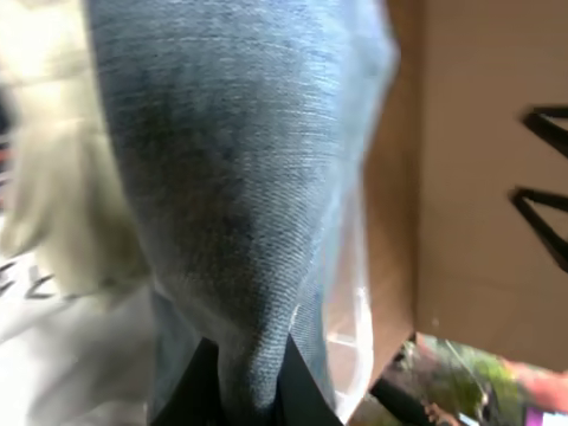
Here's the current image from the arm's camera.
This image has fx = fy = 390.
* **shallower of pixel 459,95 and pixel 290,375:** pixel 290,375
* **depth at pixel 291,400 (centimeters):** 6
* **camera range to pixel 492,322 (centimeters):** 77
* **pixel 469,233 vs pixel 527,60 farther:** pixel 469,233
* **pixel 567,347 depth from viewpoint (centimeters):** 71
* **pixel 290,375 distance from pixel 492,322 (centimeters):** 83
